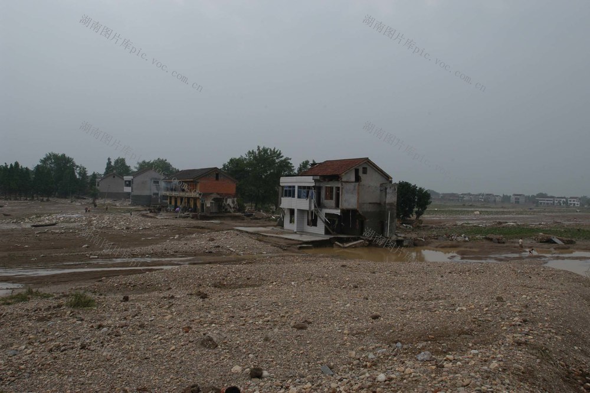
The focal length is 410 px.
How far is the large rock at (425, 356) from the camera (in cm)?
753.1
